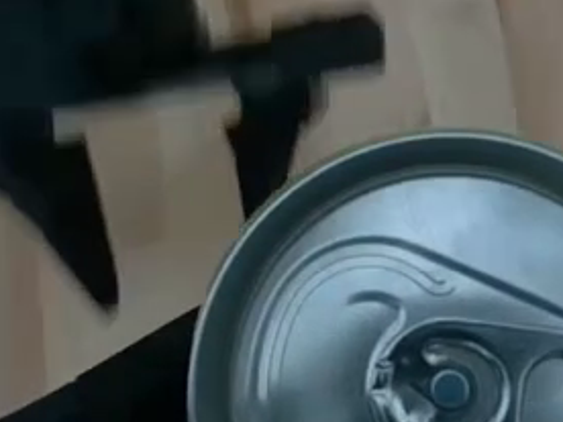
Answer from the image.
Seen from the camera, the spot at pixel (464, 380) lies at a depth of 7.4 cm.
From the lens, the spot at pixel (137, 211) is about 34.8 cm away.
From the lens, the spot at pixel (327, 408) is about 7.8 cm away.
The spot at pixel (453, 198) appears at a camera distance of 8.2 cm.
